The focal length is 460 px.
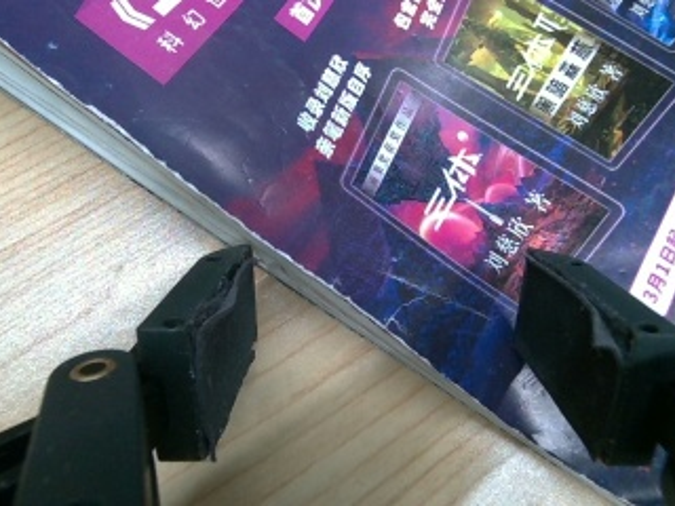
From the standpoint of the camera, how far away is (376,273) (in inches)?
3.70

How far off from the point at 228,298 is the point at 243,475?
0.147 ft

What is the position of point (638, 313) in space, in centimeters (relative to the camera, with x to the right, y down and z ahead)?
(4.5, 0.9, 6.8)

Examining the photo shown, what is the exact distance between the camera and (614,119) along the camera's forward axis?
10.8cm

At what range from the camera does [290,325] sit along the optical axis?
0.351 ft

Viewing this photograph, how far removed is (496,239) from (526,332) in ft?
0.068

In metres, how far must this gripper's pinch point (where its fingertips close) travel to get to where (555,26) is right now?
0.078

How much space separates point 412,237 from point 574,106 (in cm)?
5.3

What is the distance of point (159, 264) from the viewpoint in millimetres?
108

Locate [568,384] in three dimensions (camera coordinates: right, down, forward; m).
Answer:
(0.039, 0.022, 0.076)

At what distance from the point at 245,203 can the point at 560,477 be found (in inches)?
3.68

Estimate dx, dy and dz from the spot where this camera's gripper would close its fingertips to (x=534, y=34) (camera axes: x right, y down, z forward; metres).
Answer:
(0.038, -0.062, 0.001)

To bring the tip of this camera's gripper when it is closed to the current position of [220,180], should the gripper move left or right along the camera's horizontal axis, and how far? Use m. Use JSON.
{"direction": "left", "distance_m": 0.036}

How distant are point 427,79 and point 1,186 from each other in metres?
0.104

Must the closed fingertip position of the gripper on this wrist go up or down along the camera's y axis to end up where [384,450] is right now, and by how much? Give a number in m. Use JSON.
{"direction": "down", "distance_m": 0.037}

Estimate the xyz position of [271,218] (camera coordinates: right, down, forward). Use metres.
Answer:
(-0.014, -0.007, 0.095)

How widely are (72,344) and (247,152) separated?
57 mm

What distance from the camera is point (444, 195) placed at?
0.324ft

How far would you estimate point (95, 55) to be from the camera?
97 mm

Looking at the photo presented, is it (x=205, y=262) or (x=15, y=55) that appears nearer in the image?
(x=205, y=262)

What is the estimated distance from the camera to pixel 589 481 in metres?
0.089

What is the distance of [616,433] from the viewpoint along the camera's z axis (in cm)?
6.6

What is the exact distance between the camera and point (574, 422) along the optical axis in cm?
7.5

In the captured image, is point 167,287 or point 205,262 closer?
point 205,262
